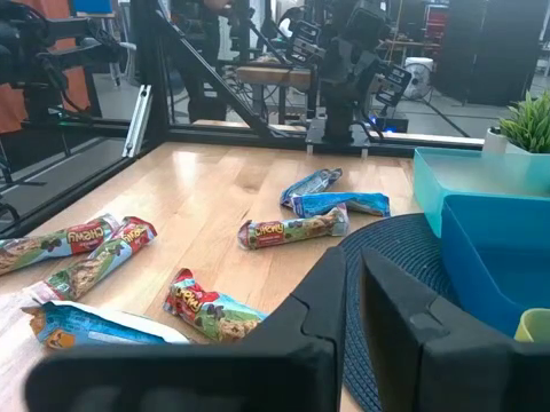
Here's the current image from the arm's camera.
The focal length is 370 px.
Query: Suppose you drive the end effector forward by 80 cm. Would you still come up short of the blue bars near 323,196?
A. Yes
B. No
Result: B
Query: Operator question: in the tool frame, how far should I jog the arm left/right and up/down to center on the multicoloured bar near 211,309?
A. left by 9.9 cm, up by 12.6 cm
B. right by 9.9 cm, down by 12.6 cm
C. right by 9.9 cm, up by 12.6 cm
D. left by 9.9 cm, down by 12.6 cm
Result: D
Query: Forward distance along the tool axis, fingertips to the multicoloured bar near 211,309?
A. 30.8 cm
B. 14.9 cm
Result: B
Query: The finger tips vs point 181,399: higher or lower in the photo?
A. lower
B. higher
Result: B
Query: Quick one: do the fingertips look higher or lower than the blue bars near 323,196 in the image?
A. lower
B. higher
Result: A
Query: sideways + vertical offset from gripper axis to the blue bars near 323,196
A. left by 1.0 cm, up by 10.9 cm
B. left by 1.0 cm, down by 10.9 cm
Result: B
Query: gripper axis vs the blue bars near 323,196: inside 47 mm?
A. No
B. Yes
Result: A
